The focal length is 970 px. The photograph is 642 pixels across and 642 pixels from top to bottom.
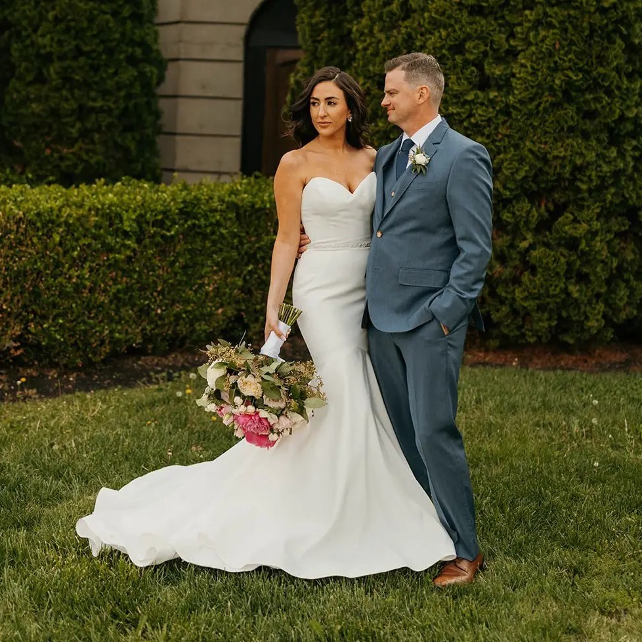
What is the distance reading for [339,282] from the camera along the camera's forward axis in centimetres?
452

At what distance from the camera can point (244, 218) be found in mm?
8836

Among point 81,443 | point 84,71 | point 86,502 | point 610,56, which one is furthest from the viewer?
point 84,71

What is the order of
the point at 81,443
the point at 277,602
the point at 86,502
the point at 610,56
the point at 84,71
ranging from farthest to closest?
the point at 84,71
the point at 610,56
the point at 81,443
the point at 86,502
the point at 277,602

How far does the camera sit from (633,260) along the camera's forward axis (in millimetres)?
8140

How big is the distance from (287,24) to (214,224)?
4656 mm

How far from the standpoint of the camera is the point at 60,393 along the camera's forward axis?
7475mm

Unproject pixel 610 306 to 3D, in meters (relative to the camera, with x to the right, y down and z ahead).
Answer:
(2.45, -0.12, 8.22)

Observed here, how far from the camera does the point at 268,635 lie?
370cm

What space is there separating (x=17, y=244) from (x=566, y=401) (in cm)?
436

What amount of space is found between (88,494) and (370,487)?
170 centimetres

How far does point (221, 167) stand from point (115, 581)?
888cm

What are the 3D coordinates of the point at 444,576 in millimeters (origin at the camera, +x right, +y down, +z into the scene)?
(535, 1103, 4199)

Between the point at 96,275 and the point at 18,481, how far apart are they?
286cm

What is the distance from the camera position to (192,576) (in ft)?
13.8

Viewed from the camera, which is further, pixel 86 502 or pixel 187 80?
pixel 187 80

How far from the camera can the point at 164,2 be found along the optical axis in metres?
12.2

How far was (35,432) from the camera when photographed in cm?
624

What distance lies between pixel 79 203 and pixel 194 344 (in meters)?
1.73

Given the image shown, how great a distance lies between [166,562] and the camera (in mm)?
4369

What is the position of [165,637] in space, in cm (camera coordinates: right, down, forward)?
(-58, 118, 362)

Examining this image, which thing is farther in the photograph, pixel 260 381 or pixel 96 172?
pixel 96 172

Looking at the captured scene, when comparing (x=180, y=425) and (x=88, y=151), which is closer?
(x=180, y=425)
